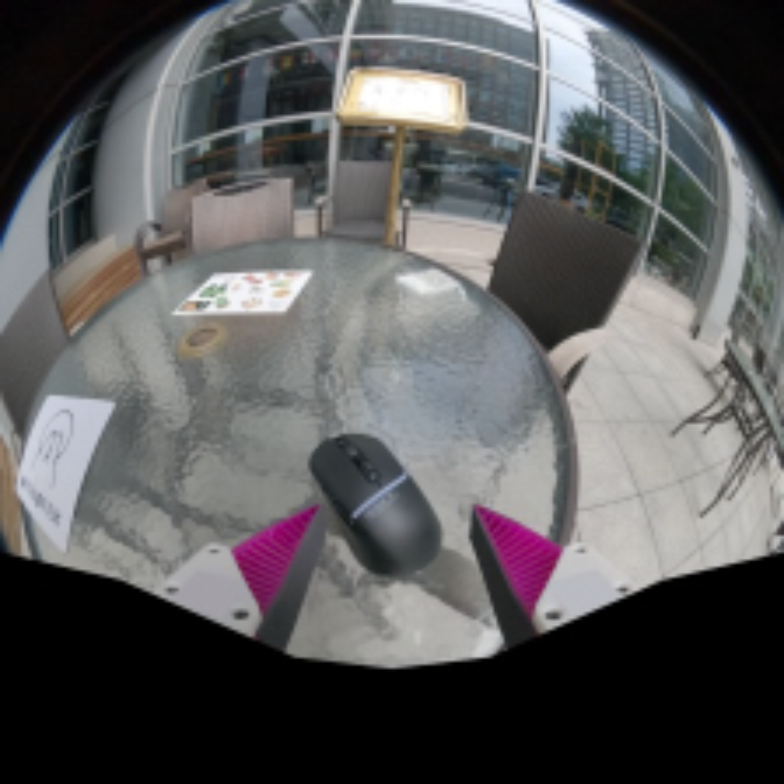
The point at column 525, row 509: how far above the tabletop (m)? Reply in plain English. It's 0.000 meters up.
